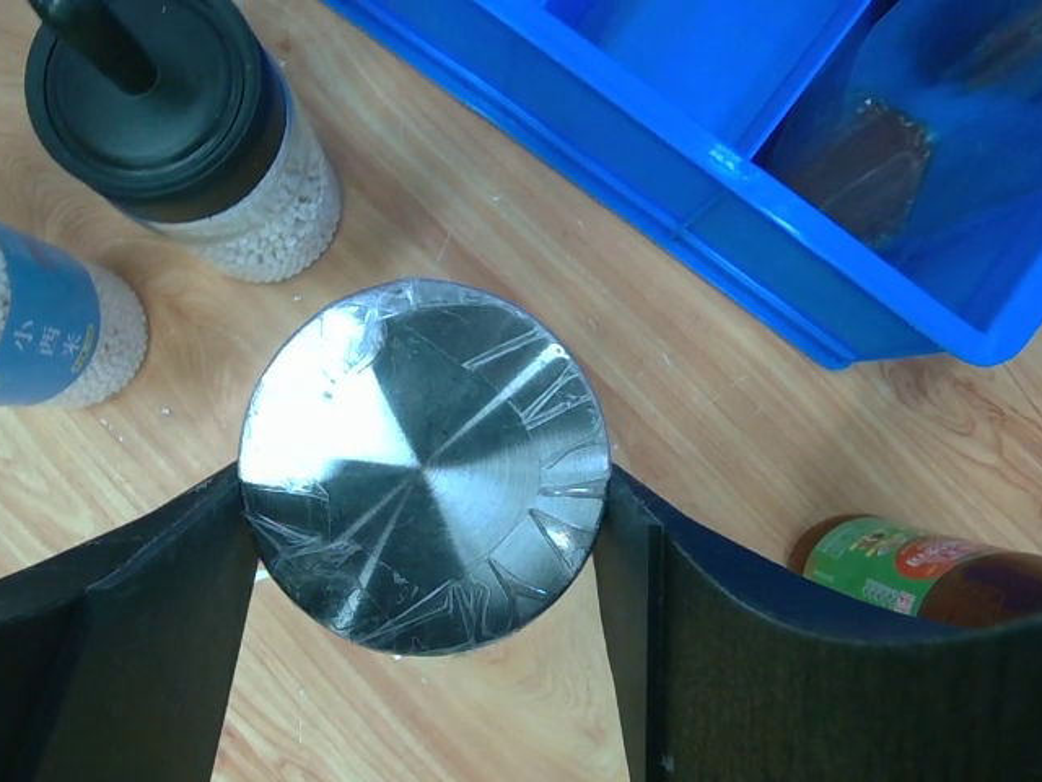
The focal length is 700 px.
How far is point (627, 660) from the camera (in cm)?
11.6
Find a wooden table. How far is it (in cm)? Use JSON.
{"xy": [682, 408], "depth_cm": 27.9}
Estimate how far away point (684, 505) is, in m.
0.278
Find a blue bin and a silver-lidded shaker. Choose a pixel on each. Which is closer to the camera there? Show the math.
Blue bin: at (617, 163), depth ≈ 24.6 cm
Silver-lidded shaker: at (422, 465), depth ≈ 12.5 cm
Depths: 12.5 < 24.6
Closer: silver-lidded shaker
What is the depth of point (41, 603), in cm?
7.4
